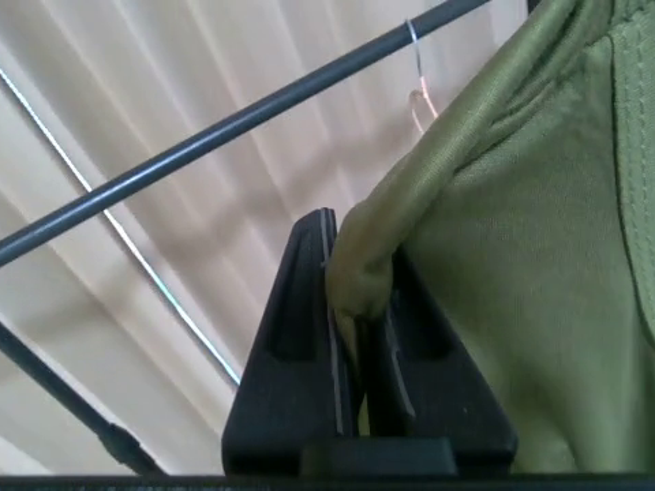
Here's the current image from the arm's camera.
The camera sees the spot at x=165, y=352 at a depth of seventy-seven centimetres.
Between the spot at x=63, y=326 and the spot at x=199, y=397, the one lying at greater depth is the spot at x=199, y=397.
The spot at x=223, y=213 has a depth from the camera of sixty-nine centimetres.
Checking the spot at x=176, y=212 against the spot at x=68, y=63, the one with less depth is the spot at x=68, y=63.
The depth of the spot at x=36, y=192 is fifty-six centimetres.
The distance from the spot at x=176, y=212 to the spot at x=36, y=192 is eighteen centimetres.
